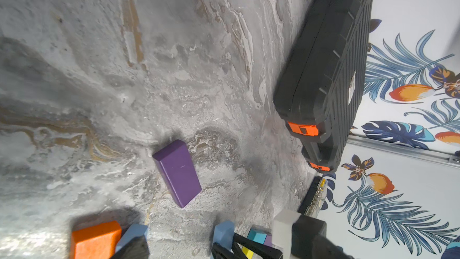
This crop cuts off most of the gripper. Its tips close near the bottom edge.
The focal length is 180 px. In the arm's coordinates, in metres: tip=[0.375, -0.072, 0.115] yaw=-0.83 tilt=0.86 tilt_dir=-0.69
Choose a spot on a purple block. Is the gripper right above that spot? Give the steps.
Purple block: at (178, 173)
Where the gripper would land: (143, 179)
Offset right in the image ≈ 0.025 m
Offset up in the image ≈ 0.000 m
Image right, in the arm's axes = (cos(yaw), sin(yaw)) = (cos(-0.83), sin(-0.83)) = (0.675, -0.738)
Image up, in the arm's axes = (-sin(yaw), cos(yaw)) = (0.738, 0.675)
Move = offset right × image right + offset up × image up = 0.025 × (0.675, -0.738) + 0.000 × (0.738, 0.675) = (0.017, -0.018) m
New position = tip + move = (0.375, -0.072) + (0.017, -0.018) = (0.392, -0.090) m
Distance to move = √(0.017² + (-0.018)²) = 0.025 m
Lined up (within 0.02 m)? 0.025 ≥ 0.02, so no
